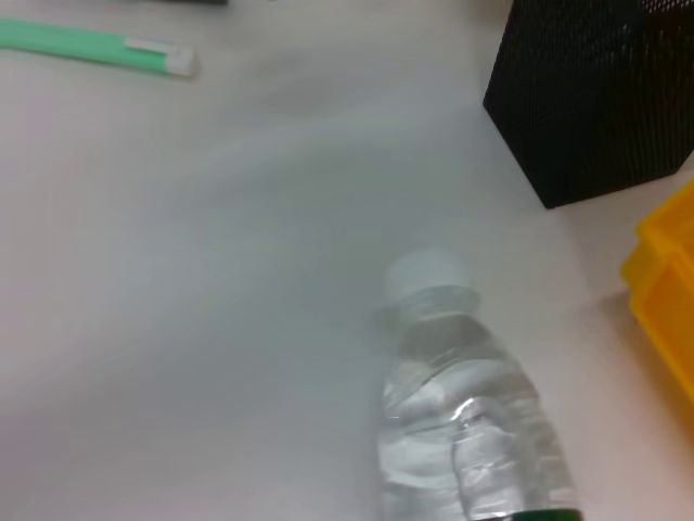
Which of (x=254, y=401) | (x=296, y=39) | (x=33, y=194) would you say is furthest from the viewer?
(x=296, y=39)

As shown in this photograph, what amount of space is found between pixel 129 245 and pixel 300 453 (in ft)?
0.388

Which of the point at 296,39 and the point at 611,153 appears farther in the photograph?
the point at 296,39

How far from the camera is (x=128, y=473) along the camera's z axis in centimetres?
23.9

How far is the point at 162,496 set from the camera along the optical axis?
0.236 meters

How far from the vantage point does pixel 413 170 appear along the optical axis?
12.41 inches

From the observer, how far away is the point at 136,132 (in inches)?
12.59

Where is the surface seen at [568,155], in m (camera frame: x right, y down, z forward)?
(0.089, -0.044, 0.276)

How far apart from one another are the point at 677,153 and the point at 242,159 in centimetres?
20.0

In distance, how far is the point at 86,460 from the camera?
241 millimetres

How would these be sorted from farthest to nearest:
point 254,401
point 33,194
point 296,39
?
point 296,39 → point 33,194 → point 254,401

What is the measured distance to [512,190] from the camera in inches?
12.27

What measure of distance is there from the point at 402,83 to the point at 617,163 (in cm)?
11.7

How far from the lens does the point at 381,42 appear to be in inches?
14.15

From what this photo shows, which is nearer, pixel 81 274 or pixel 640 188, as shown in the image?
pixel 81 274

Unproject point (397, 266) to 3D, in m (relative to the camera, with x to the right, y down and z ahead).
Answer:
(0.019, 0.002, 0.283)

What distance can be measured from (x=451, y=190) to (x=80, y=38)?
205mm

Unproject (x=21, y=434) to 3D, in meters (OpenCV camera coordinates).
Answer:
(-0.123, 0.064, 0.245)

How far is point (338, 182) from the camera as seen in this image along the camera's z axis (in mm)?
310

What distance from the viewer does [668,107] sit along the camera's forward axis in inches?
10.33

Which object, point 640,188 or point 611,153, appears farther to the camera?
point 640,188

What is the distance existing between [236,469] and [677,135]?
227mm

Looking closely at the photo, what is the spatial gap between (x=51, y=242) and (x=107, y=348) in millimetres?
59
